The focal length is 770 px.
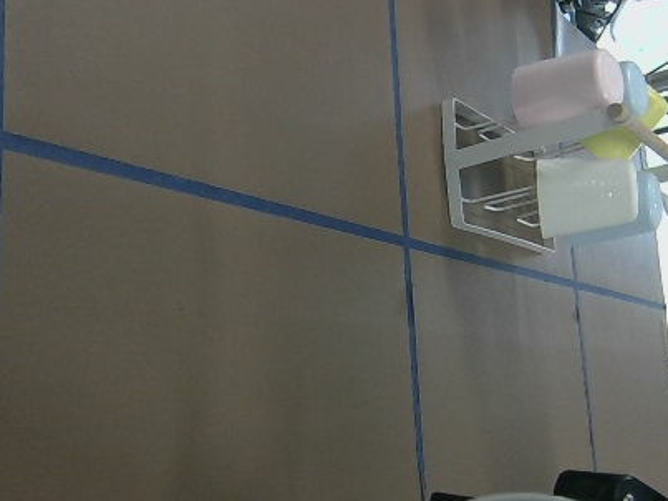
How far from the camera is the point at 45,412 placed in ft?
1.276

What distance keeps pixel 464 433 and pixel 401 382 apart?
112mm

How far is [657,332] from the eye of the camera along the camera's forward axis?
126.1 centimetres

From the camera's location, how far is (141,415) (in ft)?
1.430

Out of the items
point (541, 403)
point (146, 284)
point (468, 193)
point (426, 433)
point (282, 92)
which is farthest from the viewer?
point (541, 403)

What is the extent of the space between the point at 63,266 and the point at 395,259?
0.335m

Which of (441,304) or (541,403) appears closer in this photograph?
(441,304)

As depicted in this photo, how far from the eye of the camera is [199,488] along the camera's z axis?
462 mm

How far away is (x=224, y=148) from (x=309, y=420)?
0.202 metres

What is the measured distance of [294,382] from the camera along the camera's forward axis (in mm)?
546

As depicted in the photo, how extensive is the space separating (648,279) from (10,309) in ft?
3.663

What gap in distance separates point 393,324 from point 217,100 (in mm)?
249

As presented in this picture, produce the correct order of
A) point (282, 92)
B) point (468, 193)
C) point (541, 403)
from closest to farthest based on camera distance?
1. point (282, 92)
2. point (468, 193)
3. point (541, 403)

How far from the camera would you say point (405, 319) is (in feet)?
2.220

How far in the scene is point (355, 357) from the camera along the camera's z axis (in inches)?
24.02

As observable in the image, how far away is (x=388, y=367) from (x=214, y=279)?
0.670ft

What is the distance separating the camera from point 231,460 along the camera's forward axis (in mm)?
486

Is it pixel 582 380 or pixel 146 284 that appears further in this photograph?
pixel 582 380

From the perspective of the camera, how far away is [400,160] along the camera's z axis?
2.336ft

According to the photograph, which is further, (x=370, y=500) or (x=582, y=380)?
(x=582, y=380)

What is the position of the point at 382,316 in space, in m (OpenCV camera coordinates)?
(0.040, 0.055, 0.649)

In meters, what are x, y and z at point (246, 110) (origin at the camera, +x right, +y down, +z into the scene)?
(-0.063, -0.100, 0.553)

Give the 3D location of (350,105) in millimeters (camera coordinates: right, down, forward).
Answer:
(14, -124, 662)
